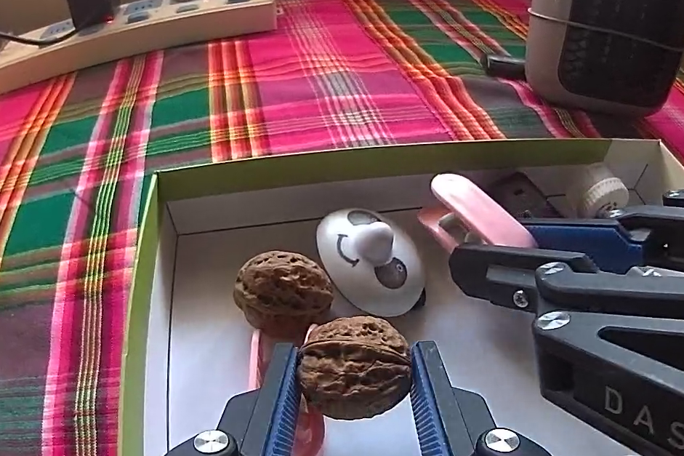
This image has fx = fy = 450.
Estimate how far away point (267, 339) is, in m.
0.14
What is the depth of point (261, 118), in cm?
23.9
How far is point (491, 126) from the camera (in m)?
0.25
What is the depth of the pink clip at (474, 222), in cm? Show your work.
Actual size ≈ 2.3 cm
Endpoints: (451, 250), (494, 200)
Size in the image = √((494 − 451)² + (250 − 200)²) = 66 px
Distance from the camera = focal length × actual size ÷ size in the image = 450 × 2.3 ÷ 66 = 15.7 cm
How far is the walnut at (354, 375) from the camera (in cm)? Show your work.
Actual size ≈ 2.7 cm
Endpoints: (348, 318), (359, 418)
Size in the image = √((359 − 348)² + (418 − 318)²) = 101 px
Distance from the camera = focal length × actual size ÷ size in the image = 450 × 2.7 ÷ 101 = 12.0 cm
